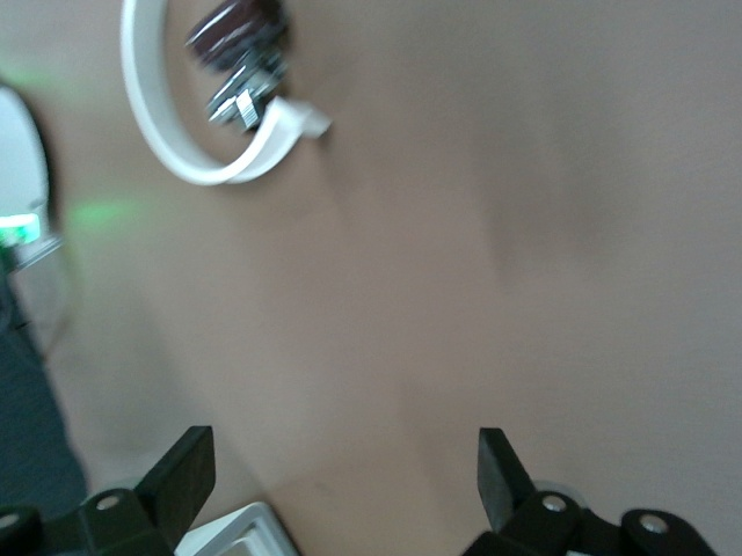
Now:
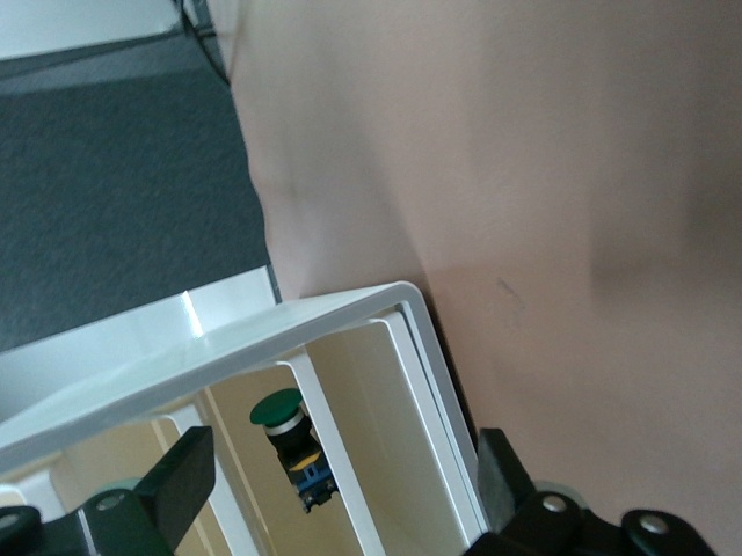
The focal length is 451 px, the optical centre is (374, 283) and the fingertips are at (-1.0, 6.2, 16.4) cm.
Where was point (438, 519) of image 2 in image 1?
out of view
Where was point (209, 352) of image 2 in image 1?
out of view
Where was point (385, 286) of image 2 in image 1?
[240, 511]
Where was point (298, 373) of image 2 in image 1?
out of view
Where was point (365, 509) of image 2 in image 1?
out of view
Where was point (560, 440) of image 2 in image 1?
out of view
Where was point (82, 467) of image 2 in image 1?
out of view
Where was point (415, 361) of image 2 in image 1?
out of view
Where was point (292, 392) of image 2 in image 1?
out of view
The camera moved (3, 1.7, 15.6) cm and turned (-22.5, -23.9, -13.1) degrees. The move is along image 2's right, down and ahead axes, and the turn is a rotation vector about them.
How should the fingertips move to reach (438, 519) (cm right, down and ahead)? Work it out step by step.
In image 1: out of view, so can't triangulate
Depth by eye ~ 33.5 cm
Right of the camera ~ 4.8 cm
Down from the camera ~ 17.8 cm
From the fingertips = (right, down, depth) - fingertips = (4.8, 17.8, 33.5) - (-1.0, 6.2, 16.4) = (5.8, 11.6, 17.1) cm
Is that point where the fingertips would close? no
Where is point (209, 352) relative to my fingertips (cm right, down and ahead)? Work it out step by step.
In image 1: out of view, so can't triangulate
Depth by eye ~ 28.9 cm
Right of the camera = (x - centre x) * depth / focal length = (209 - 374) * 28.9 / 451 = -10.6 cm
Down from the camera = (y - centre y) * depth / focal length = (352 - 283) * 28.9 / 451 = 4.4 cm
From the fingertips = (right, down, depth) - fingertips = (-10.6, 4.4, 28.9) - (-1.0, 6.2, 16.4) = (-9.6, -1.8, 12.5) cm
Is that point where the fingertips would close? no
